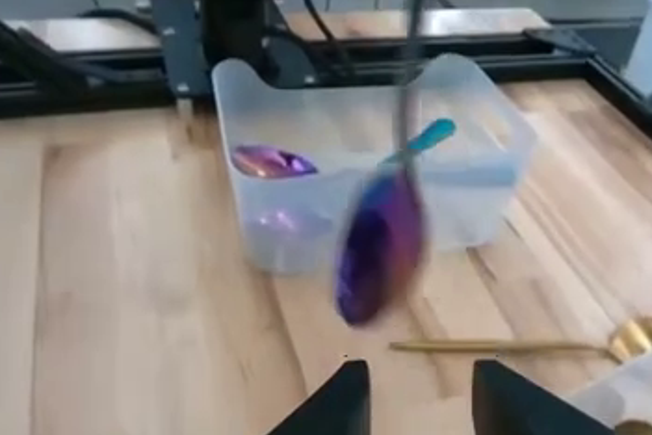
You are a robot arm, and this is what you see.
Question: Poking the spoon near (643, 331) so it moves away from the image's vertical centre line: right or left side?
Answer: Left

Question: After a horizontal flip of this photo, the gripper would be on which side of the spoon near (643, 331): left or right?
Answer: Right

